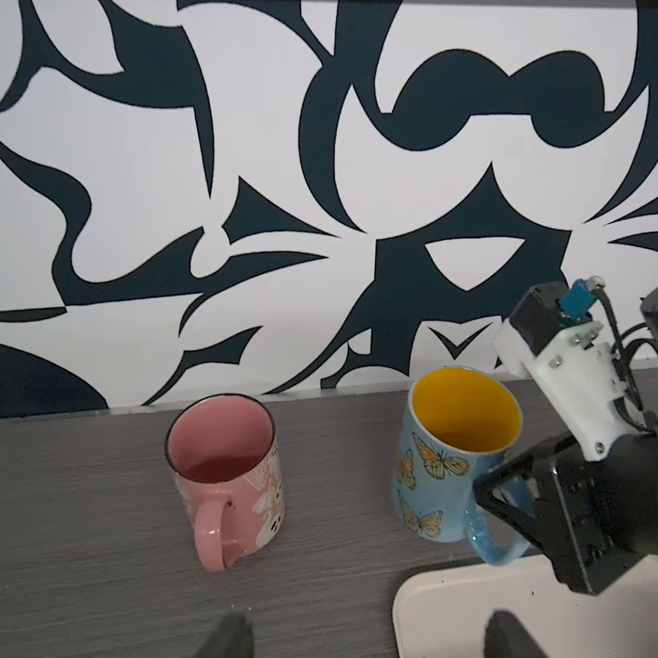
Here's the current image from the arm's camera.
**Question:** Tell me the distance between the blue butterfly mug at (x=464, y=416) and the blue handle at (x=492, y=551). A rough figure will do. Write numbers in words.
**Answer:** Ten centimetres.

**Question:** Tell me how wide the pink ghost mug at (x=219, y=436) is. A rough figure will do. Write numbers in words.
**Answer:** Eight centimetres.

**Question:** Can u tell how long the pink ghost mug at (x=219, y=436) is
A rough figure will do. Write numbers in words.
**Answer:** Thirteen centimetres.

